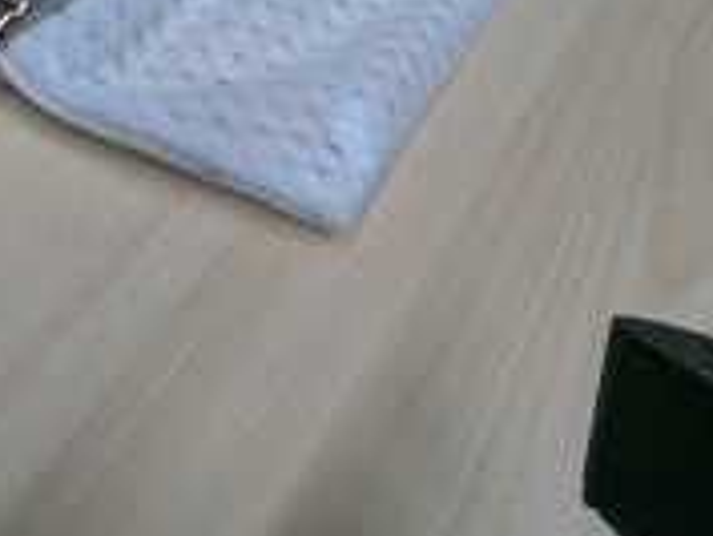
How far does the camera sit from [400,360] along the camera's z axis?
145mm

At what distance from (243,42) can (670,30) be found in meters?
0.094

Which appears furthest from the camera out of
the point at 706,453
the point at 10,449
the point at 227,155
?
the point at 227,155

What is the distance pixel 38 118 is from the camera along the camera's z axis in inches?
5.88

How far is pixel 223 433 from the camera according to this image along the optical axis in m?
0.130

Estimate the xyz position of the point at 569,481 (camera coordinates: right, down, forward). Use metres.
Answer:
(0.032, 0.033, 0.143)

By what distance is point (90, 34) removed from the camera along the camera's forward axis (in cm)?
15.5

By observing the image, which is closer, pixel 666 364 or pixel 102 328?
pixel 666 364

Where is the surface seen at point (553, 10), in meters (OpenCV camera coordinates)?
(0.040, -0.054, 0.199)

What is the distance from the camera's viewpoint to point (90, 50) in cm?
15.5

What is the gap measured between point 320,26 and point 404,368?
0.076m

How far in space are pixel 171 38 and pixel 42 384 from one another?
0.076 meters

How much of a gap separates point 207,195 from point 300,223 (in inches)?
0.66

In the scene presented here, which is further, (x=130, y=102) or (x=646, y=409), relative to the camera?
(x=130, y=102)

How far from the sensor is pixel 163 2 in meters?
0.170

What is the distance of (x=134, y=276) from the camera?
139 mm

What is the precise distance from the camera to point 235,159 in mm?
149

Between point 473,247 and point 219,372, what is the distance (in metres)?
0.052

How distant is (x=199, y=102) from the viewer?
151mm

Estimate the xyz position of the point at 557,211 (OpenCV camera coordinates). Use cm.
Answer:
(3.5, -1.0, 17.0)

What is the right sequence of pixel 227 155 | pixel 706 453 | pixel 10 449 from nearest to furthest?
pixel 706 453 < pixel 10 449 < pixel 227 155

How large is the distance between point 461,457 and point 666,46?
0.109m
